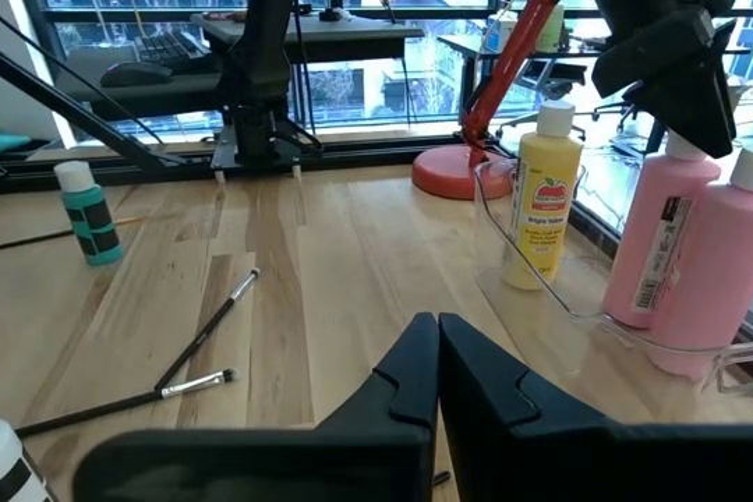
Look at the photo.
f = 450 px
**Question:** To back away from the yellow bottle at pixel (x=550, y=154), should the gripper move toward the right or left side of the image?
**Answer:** Left.

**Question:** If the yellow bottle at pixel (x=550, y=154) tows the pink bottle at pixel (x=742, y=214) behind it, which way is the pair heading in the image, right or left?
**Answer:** Left.

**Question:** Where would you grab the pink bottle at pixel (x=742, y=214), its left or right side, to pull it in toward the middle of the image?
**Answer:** Left.

